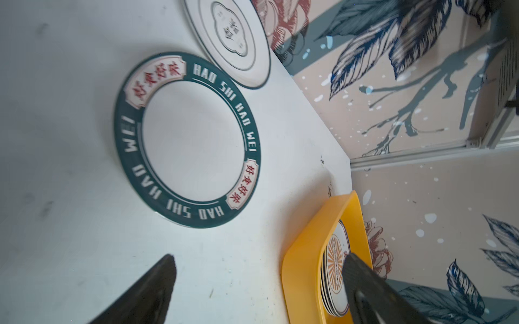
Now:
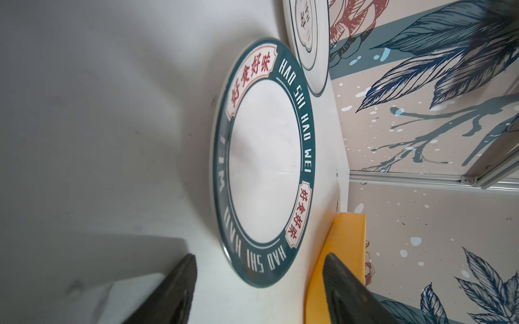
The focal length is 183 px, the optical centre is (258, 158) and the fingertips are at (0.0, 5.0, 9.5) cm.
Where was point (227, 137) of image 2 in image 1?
[137, 120]
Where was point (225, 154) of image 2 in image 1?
[135, 131]
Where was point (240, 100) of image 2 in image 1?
[149, 96]
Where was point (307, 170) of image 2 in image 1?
[252, 150]
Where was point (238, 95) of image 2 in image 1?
[145, 92]
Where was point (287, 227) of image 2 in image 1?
[229, 194]
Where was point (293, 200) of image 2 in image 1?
[237, 174]
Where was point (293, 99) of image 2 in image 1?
[221, 93]
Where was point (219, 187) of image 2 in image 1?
[125, 149]
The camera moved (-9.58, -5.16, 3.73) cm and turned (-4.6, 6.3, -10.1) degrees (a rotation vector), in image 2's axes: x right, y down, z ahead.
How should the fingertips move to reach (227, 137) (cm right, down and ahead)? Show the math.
In image 1: (137, 120)
Lens distortion: small
Without the rotation = (137, 120) rotated by (4.6, -6.3, 10.1) degrees = (113, 75)
Shift in x = 113 − 227 = -114 px
Pixels from centre = 113 − 258 = -145 px
Depth = (focal length × move right − pixels from centre × move ahead) / shift = (183 × (-9.58) − (-145) × 3.73) / (-114) = (-1753.14 − (-540.85)) / (-114) = -1212.29 / (-114) = 10.6 cm
Right of the camera = (x − centre x) × depth / focal length = (227 − 258) × 10.6 / 183 = -1.8 cm
Down from the camera = (y − centre y) × depth / focal length = (137 − 158) × 10.6 / 183 = -1.2 cm
Offset = (right, down, depth) − fingertips = (-1.8, -1.2, 10.6) − (0.0, 5.0, 9.5) = (-1.8, -6.2, 1.1) cm
Would closing now pinch that exact spot? no
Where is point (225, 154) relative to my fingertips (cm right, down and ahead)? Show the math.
In image 1: (135, 131)
Lens distortion: small
Without the rotation = (135, 131) rotated by (4.6, -6.3, 10.1) degrees = (109, 87)
Shift in x = 109 − 225 = -116 px
Pixels from centre = 109 − 258 = -149 px
Depth = (focal length × move right − pixels from centre × move ahead) / shift = (183 × (-9.58) − (-149) × 3.73) / (-116) = (-1753.14 − (-555.77)) / (-116) = -1197.37 / (-116) = 10.3 cm
Right of the camera = (x − centre x) × depth / focal length = (225 − 258) × 10.3 / 183 = -1.9 cm
Down from the camera = (y − centre y) × depth / focal length = (154 − 158) × 10.3 / 183 = -0.2 cm
Offset = (right, down, depth) − fingertips = (-1.9, -0.2, 10.3) − (0.0, 5.0, 9.5) = (-1.9, -5.2, 0.8) cm
Would closing now pinch that exact spot? no
